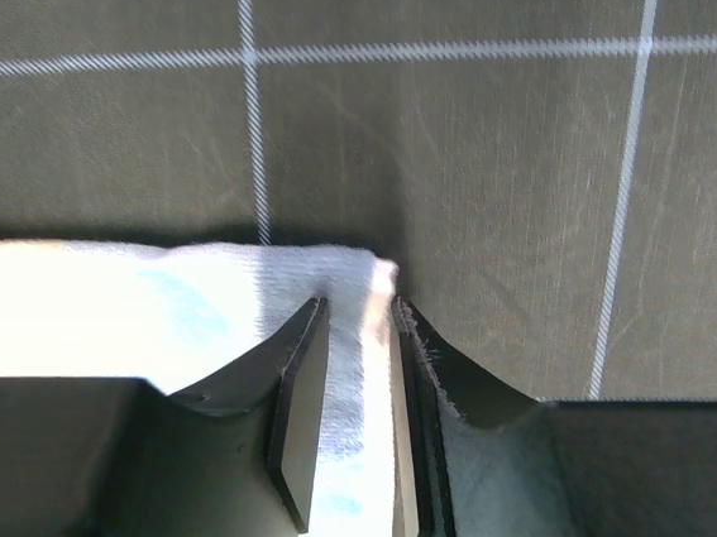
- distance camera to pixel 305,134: 5.5 inches
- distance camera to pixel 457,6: 4.9 inches
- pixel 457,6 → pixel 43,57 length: 4.6 inches
